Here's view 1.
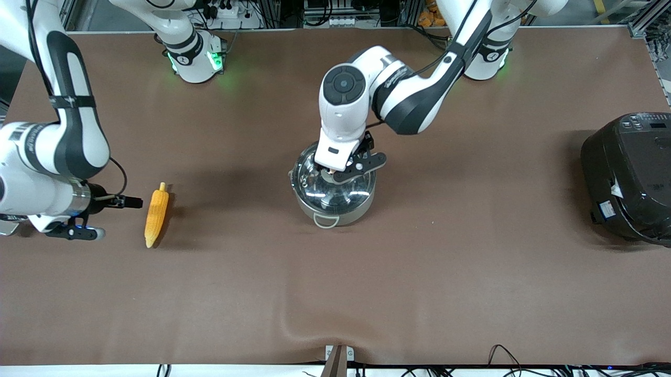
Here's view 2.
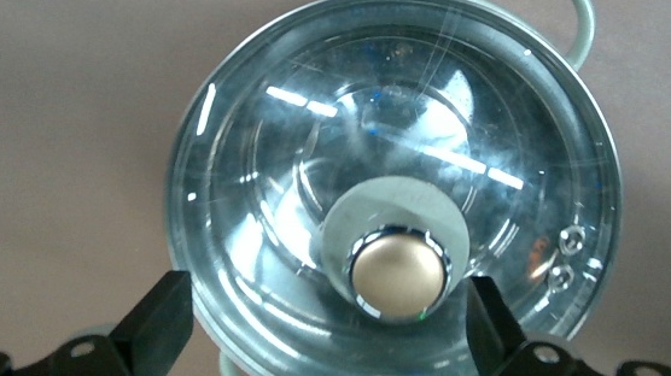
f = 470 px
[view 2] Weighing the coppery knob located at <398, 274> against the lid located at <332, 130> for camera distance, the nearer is the coppery knob.
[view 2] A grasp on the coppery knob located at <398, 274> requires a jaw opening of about 3.7 centimeters.
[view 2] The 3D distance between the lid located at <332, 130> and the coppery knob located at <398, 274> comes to 15.9 centimeters.
